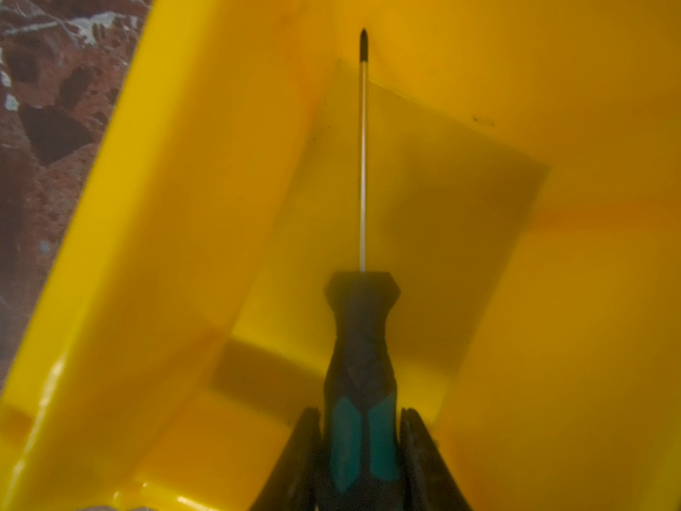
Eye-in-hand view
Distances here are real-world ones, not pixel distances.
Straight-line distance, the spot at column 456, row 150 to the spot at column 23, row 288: 20.1 centimetres.
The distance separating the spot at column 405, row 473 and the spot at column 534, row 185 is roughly 11.6 centimetres.
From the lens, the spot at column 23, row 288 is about 13.8 centimetres away.
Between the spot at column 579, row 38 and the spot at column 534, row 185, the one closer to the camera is the spot at column 579, row 38.
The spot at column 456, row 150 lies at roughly 12.1 centimetres from the camera.
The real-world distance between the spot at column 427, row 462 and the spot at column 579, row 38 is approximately 10.4 centimetres.
